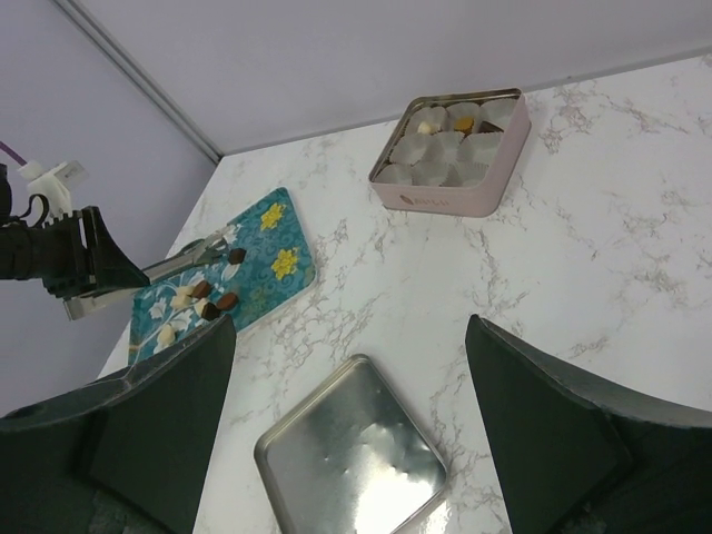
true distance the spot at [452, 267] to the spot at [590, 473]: 0.484 metres
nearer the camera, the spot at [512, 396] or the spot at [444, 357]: The spot at [512, 396]
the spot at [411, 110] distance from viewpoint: 0.684 metres
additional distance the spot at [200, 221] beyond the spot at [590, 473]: 0.843 metres
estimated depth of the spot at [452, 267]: 0.547 metres
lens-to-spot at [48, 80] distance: 0.780 metres
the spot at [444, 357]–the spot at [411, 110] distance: 0.401 metres
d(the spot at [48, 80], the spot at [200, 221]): 0.362 metres
